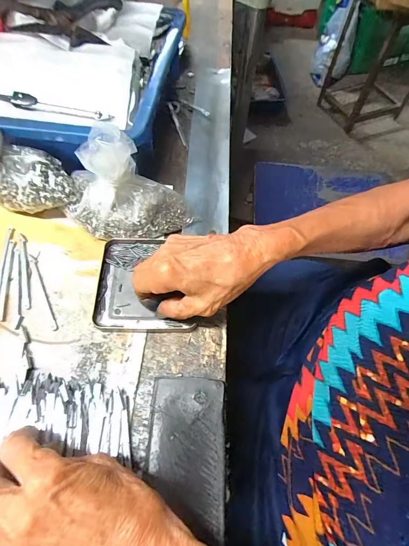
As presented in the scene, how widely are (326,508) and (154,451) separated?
5.55 inches

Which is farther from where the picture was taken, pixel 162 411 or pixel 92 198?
pixel 92 198

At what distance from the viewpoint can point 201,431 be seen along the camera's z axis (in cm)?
23.9

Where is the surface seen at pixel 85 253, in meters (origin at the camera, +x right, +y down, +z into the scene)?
(-0.125, -0.020, 0.330)

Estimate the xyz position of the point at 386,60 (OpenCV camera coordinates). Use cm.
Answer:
(97.5, -113.7, 167.3)

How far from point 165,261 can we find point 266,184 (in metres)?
0.934

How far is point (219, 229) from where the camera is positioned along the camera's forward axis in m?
0.344

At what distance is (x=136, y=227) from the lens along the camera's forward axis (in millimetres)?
328

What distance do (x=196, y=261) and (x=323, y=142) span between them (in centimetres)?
143.4

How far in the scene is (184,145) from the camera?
0.417 metres

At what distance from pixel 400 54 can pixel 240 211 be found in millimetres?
1369

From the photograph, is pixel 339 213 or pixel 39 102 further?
pixel 39 102

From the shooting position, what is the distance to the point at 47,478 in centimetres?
15.9

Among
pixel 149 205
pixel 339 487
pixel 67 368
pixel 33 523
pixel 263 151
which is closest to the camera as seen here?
pixel 33 523

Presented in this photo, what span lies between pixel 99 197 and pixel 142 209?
0.150ft

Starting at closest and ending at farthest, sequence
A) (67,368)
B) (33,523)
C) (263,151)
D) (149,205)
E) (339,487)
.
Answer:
(33,523) → (339,487) → (67,368) → (149,205) → (263,151)

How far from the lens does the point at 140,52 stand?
39.2 centimetres

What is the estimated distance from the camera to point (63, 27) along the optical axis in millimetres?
331

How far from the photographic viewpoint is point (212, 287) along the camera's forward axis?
24.0cm

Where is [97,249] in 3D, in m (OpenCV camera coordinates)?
(-0.113, -0.025, 0.332)

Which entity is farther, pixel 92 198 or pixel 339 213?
pixel 92 198

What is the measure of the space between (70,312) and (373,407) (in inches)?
10.45

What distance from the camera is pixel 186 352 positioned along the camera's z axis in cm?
28.0
